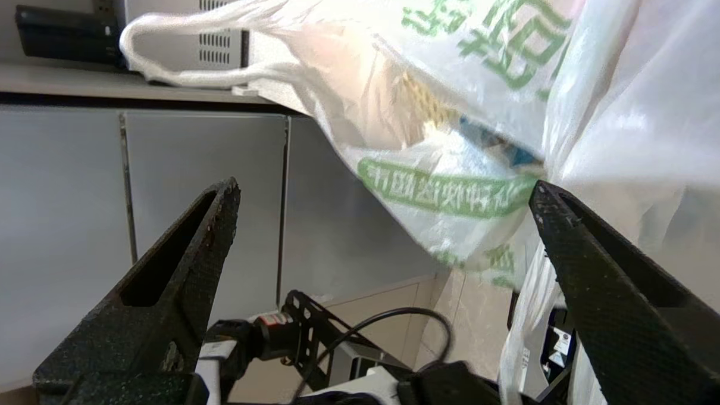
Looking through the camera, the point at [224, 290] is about 109.8 cm away.
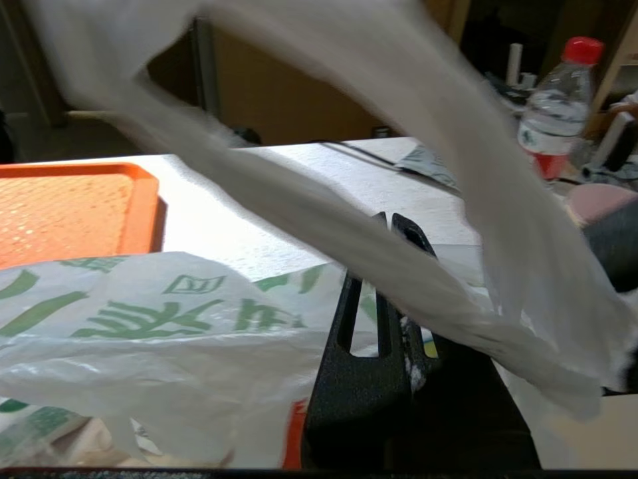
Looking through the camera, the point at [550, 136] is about 46.6 cm away.
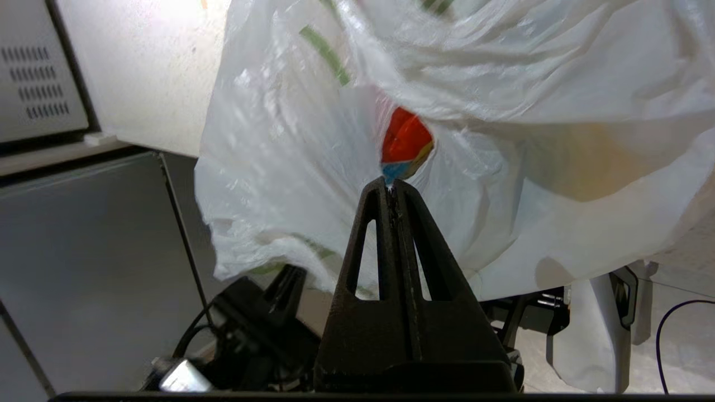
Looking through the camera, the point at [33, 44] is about 77.7 cm away.
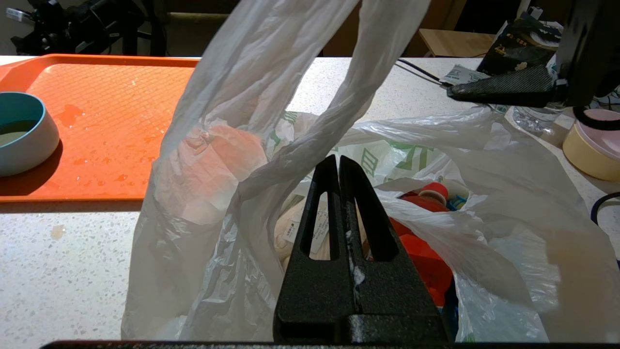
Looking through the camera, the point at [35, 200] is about 36.3 cm away.
